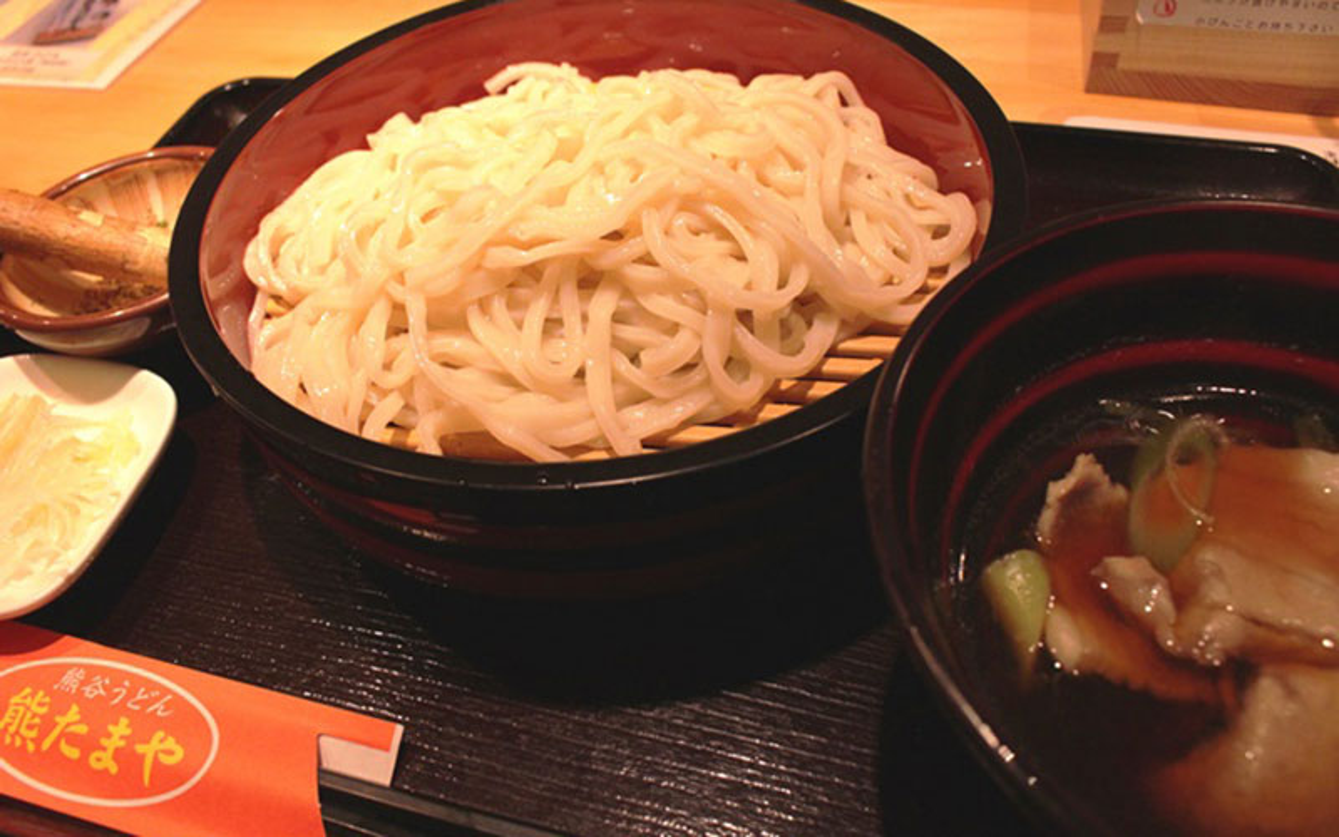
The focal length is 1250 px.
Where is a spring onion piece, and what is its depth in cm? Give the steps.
Position in the image: (1172, 491)
Edges: (1152, 563), (1194, 417)
Span in the image = sqrt((1194 - 1152)^2 + (563 - 417)^2) = 152 px
True span ≈ 3.1 cm
Depth = focal length * true span / span in the image = 1250 * 3.1 / 152 = 25.5 cm
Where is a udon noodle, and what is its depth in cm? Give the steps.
Position in the image: (591, 255)
Edges: (255, 315), (968, 200)
Span in the image = sqrt((968 - 255)^2 + (315 - 200)^2) = 722 px
True span ≈ 18.6 cm
Depth = focal length * true span / span in the image = 1250 * 18.6 / 722 = 32.2 cm
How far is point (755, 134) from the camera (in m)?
0.341
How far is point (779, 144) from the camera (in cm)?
34.2
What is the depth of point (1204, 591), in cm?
23.9
